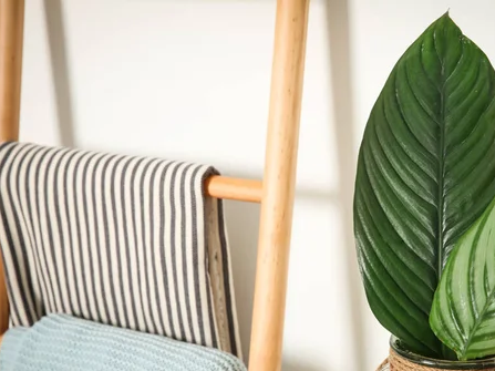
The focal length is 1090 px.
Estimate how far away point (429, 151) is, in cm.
133.8
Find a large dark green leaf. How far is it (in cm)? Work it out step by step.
Location: (428, 174)
Opposite edges: (391, 330), (457, 28)
Size in the image = √((457 - 391)² + (330 - 28)²) = 309 px
Actual size ≈ 38.0 cm
Depth = focal length × actual size / size in the image = 1090 × 38.0 / 309 = 134.0 cm
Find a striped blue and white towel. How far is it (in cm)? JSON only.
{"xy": [114, 243], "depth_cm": 161.7}
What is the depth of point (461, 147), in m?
1.33
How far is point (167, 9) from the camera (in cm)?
168.1
